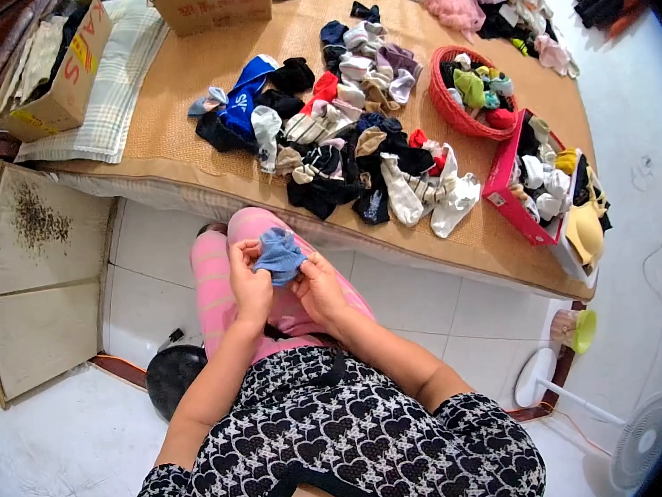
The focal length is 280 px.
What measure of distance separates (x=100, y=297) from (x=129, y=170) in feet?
2.36

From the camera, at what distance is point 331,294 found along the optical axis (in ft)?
1.36

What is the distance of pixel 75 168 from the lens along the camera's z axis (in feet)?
1.57

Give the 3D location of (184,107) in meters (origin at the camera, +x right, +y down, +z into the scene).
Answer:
(-0.352, -0.349, 0.546)

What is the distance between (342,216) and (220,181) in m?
0.27

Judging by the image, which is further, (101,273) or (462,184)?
(101,273)

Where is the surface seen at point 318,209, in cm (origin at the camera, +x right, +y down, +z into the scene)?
(-2.5, -7.9, 56.4)

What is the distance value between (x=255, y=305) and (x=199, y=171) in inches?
13.65

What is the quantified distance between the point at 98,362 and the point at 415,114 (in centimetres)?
150.6

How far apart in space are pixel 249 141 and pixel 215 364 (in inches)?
17.26

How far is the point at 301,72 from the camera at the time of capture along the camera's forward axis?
0.56 meters

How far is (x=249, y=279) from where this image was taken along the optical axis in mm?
397

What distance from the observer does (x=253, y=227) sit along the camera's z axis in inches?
20.29

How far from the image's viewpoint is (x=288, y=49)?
595mm

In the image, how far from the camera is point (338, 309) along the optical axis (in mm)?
408

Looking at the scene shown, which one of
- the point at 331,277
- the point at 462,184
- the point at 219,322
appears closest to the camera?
the point at 331,277

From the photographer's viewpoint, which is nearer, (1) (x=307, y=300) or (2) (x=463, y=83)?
(1) (x=307, y=300)

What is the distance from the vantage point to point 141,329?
3.016 feet

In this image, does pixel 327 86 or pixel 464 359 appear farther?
pixel 464 359

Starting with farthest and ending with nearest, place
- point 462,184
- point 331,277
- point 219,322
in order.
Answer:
1. point 462,184
2. point 219,322
3. point 331,277

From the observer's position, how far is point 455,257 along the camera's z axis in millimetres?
628

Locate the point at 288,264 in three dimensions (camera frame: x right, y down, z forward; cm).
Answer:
(-6.7, 2.5, 42.9)

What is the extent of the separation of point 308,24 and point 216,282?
0.74 m
